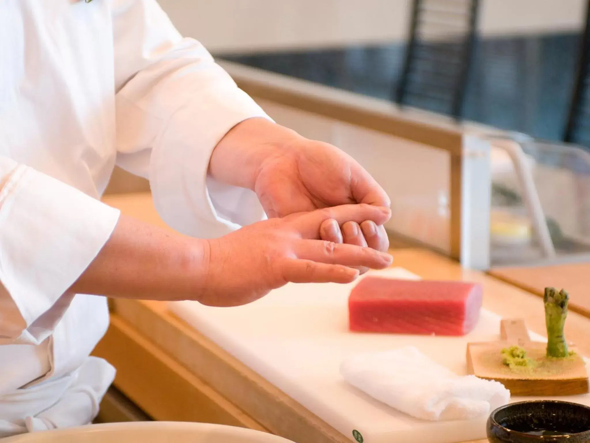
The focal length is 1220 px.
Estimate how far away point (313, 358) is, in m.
1.38
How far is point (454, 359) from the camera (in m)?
1.36
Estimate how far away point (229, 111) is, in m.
1.36
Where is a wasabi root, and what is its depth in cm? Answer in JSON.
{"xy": [556, 322], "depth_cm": 126.2}
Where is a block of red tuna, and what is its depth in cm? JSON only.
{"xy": [414, 306], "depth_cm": 143.8}
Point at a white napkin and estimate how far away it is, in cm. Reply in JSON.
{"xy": [422, 386], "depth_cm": 120.9}
